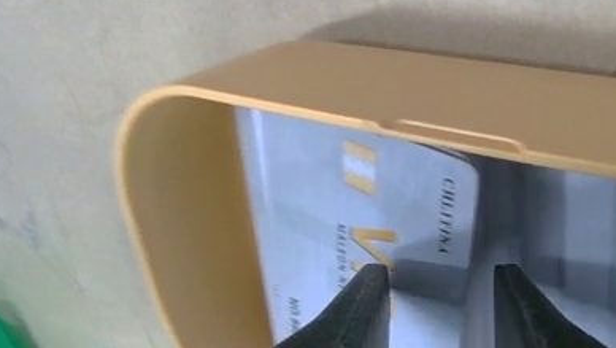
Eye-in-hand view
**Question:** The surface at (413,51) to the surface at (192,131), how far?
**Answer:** 56 mm

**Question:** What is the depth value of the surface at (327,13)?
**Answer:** 167 mm

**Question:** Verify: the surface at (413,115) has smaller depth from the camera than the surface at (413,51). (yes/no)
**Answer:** Yes

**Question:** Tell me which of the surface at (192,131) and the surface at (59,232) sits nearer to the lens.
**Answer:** The surface at (192,131)

